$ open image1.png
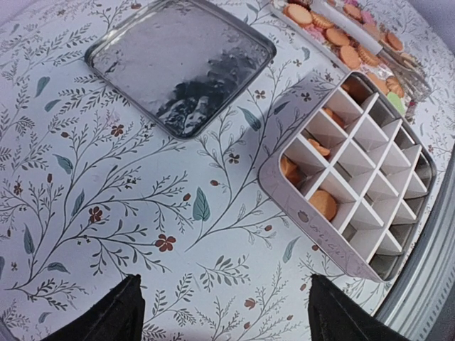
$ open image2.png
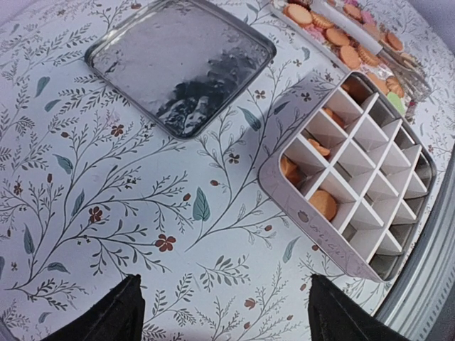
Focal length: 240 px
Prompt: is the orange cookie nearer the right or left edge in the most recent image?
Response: right

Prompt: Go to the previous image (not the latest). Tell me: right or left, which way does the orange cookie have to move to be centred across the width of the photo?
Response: left

